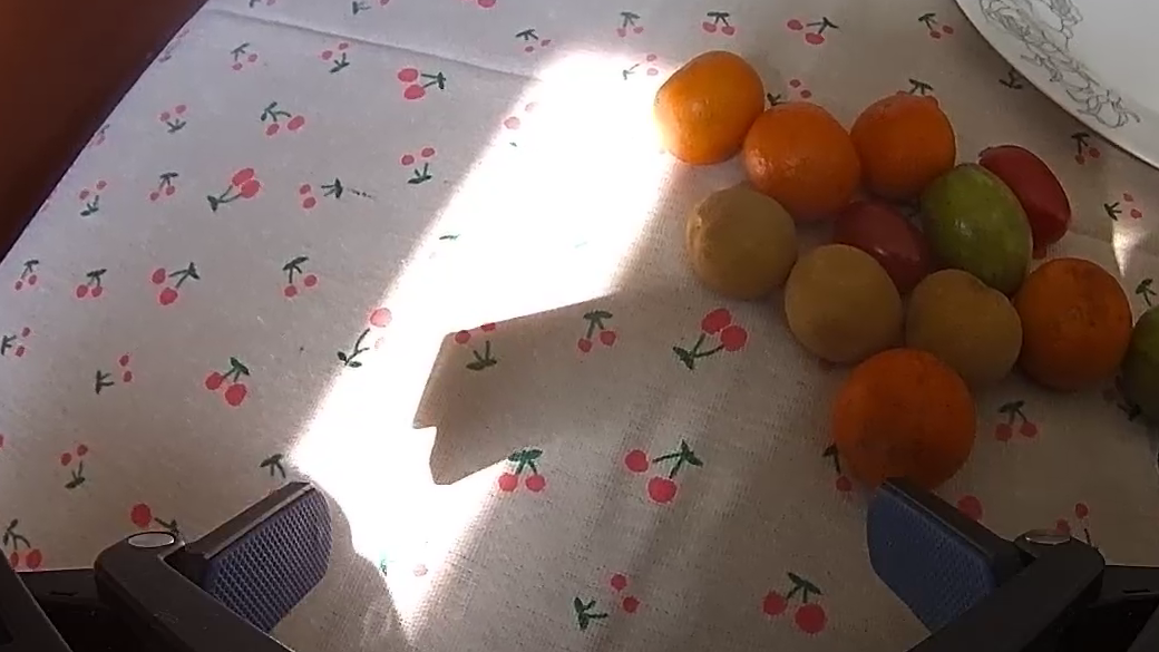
[INFO] gripper opening for the round orange fruit @ 802,164: 3 cm
[INFO] shallower of the white plate and the round orange fruit @ 802,164: The round orange fruit
[INFO] range to the smooth red oval fruit @ 1020,168: 20 cm
